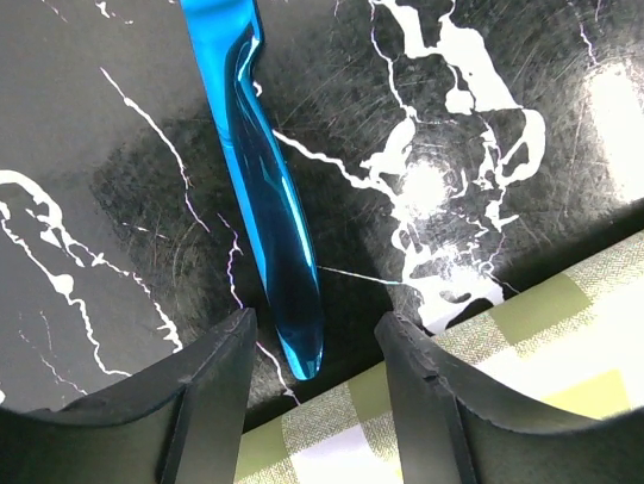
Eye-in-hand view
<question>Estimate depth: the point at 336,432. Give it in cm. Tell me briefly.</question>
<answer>Along the camera's viewing axis, the point at 336,432 is 14.0 cm out.</answer>
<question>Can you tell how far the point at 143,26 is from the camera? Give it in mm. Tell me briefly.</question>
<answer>The range from the camera to the point at 143,26 is 131 mm.</answer>
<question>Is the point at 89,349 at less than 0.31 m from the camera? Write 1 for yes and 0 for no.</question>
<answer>1</answer>
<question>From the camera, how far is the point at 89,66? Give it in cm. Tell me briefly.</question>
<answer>The range from the camera to the point at 89,66 is 13.3 cm.</answer>
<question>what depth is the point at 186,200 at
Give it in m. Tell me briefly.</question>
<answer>The distance from the camera to the point at 186,200 is 0.142 m.</answer>
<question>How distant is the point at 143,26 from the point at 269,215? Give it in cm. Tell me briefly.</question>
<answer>The point at 269,215 and the point at 143,26 are 6.3 cm apart.</answer>
